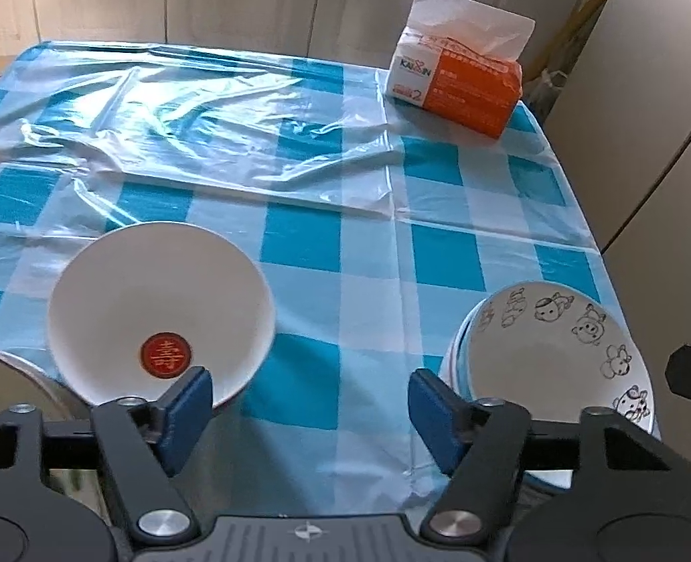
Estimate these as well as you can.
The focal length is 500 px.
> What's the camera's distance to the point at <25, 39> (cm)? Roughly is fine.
Around 101 cm.
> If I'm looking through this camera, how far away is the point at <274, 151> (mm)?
361 mm.
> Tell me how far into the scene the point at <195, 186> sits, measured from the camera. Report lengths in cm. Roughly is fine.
Close to 32 cm.
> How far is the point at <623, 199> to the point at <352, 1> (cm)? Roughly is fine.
Just about 74 cm.
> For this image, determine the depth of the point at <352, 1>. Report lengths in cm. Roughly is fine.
It's 104 cm away.
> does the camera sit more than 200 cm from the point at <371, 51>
Nope.
